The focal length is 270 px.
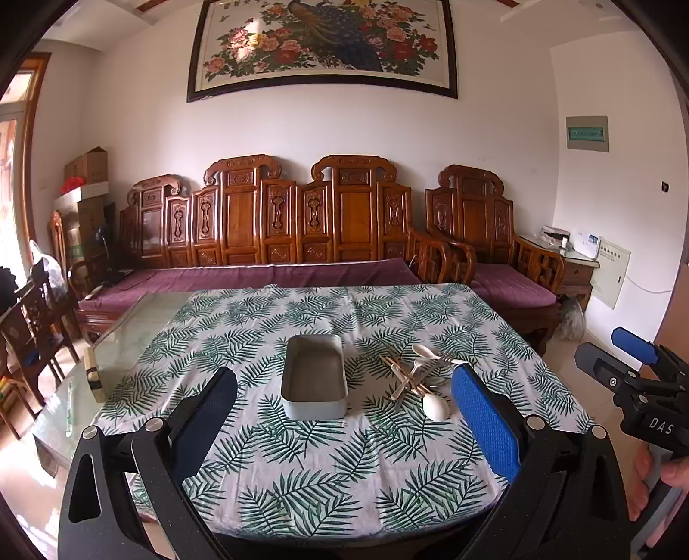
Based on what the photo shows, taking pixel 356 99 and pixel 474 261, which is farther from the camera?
pixel 356 99

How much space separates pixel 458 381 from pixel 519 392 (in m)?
0.538

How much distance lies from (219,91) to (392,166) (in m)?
1.247

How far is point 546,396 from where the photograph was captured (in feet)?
1.471

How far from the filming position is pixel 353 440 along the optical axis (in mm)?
408

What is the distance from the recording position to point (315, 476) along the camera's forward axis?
0.341 meters

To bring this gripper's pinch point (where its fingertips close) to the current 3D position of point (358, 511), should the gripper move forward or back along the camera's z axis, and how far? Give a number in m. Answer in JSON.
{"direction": "forward", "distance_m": 0.153}

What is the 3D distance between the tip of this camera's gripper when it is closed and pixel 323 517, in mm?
316

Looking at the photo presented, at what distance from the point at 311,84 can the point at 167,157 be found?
1076mm

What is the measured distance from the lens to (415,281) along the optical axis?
1.304 metres

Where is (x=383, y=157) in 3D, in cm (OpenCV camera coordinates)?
(24.2, -84.2, 148.6)

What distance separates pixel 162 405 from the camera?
0.430 metres

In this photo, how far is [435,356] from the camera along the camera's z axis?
61.3 cm

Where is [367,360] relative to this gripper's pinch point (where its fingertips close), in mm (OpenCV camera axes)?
(56, 123, 476)

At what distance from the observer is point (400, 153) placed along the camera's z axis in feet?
4.850

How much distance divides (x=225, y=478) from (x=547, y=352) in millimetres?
1854

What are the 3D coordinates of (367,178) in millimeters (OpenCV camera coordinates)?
(138, -690, 1492)

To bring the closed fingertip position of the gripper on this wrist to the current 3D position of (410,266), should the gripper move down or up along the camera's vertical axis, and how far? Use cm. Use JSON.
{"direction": "up", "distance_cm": 19.0}

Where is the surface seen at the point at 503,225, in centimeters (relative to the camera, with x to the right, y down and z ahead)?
(112.4, -47.8, 158.3)

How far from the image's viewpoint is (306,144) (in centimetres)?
142.8

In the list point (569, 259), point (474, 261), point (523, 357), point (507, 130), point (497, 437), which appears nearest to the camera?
point (497, 437)

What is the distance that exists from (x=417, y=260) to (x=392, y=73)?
122.6 cm

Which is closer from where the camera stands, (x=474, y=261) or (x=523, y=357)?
(x=523, y=357)

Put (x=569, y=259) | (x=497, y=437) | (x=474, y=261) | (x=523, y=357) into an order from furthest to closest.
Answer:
(x=569, y=259)
(x=474, y=261)
(x=523, y=357)
(x=497, y=437)

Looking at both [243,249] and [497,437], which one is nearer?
[497,437]

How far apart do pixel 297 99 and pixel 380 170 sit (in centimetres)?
70.4

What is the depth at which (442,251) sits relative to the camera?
106.7cm
